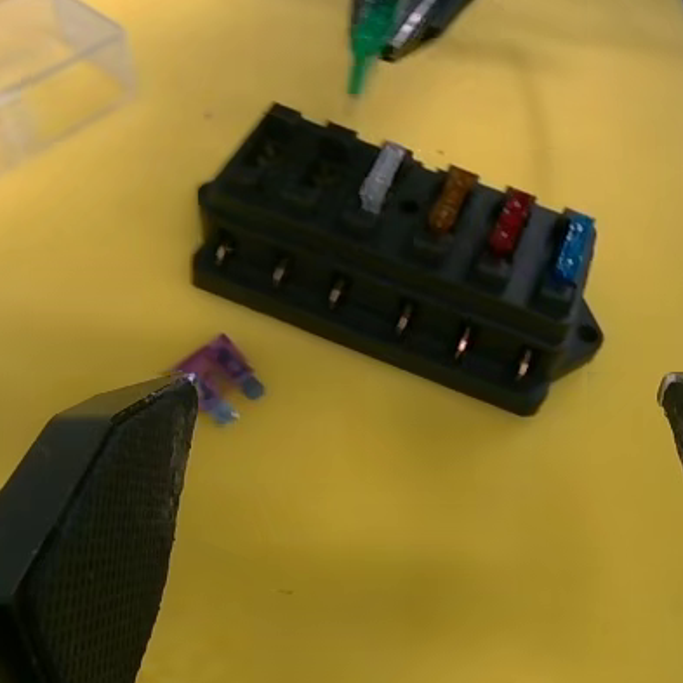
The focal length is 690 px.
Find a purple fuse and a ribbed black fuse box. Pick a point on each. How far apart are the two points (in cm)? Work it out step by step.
Purple fuse: pixel (216, 365), depth ~ 16.8 cm
Ribbed black fuse box: pixel (437, 273), depth ~ 15.8 cm
Difference in the image plane ~ 5.7 cm
Depth difference = 16.8 - 15.8 = 1.0 cm
Total distance = sqrt(difference in the image plane**2 + depth difference**2) = sqrt(5.7**2 + 1.0**2) = 5.8 cm
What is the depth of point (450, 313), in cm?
16.1
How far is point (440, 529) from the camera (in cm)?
15.2
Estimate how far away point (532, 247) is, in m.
0.166
